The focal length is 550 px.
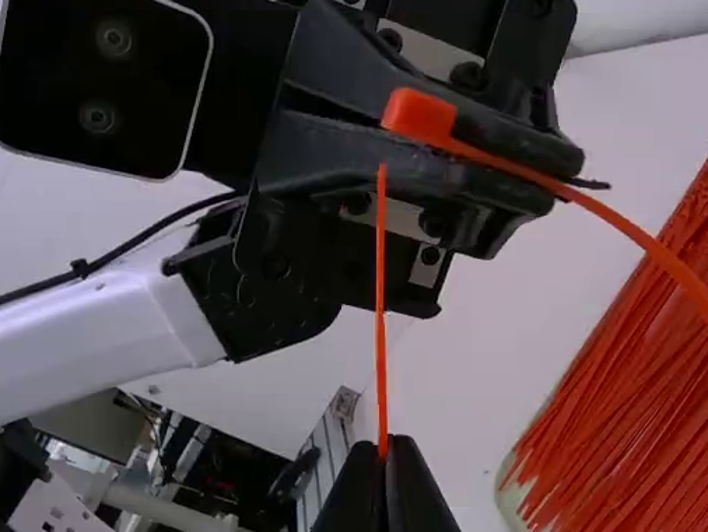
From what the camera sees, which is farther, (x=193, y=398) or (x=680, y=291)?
(x=193, y=398)

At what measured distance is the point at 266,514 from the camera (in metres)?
2.03

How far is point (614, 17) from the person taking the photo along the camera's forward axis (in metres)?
0.67

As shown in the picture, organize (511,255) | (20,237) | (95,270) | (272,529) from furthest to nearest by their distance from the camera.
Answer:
(272,529) > (20,237) > (511,255) > (95,270)

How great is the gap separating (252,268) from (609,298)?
42.7 centimetres

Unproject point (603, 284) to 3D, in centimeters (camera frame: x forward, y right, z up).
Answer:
(50.5, 23.5, -1.8)

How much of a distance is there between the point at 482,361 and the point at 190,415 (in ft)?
1.63

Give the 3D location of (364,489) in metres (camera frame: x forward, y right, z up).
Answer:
(0.073, 0.001, -0.030)

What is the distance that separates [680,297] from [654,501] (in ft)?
0.50

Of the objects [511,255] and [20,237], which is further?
[20,237]

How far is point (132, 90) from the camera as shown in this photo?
0.425 feet

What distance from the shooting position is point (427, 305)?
0.17 metres

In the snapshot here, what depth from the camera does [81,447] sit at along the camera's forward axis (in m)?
1.53

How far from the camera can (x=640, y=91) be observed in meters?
0.60

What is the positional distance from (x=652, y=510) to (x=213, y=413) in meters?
0.69

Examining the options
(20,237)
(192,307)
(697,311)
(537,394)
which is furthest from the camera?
(20,237)

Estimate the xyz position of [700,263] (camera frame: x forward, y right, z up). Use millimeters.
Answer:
(404, 265, 2)

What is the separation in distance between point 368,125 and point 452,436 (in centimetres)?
55.6

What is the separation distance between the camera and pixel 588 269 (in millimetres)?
535

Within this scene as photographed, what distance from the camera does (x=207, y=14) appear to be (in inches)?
5.83

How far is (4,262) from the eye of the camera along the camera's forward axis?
30.92 inches

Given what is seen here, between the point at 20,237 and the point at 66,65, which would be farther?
the point at 20,237

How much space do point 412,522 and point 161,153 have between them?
108 millimetres
